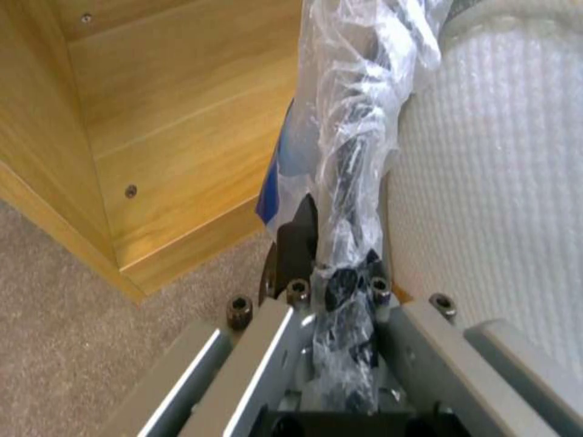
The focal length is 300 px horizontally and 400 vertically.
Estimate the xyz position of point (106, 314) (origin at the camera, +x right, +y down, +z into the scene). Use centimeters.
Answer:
(-24.9, 9.7, 40.0)

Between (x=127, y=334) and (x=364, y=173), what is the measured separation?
0.396 m

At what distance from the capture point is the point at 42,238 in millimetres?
424

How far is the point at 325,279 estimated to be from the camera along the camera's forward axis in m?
0.107

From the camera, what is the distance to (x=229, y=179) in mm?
380

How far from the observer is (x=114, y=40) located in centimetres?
43.8

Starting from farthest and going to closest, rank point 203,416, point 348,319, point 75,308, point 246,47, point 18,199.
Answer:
point 246,47, point 75,308, point 18,199, point 348,319, point 203,416

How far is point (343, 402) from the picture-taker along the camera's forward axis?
9.8cm

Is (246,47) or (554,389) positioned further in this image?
(246,47)

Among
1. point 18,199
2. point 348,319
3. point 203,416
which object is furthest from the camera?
point 18,199

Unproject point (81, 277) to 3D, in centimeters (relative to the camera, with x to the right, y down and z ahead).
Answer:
(-29.2, 6.0, 41.2)

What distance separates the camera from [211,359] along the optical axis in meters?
0.082

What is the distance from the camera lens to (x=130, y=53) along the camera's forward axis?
433mm

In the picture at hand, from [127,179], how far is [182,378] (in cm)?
34.9

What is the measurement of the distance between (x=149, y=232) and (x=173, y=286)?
0.095 metres

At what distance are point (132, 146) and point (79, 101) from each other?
0.092 metres

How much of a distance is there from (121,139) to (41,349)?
22.8 centimetres

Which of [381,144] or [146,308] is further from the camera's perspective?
[146,308]

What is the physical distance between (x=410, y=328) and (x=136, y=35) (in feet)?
1.658

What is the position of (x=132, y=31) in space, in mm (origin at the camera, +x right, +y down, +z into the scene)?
(-240, -214, 448)

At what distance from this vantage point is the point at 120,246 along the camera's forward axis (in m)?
0.339

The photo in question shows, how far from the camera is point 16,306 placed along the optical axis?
1.288 feet
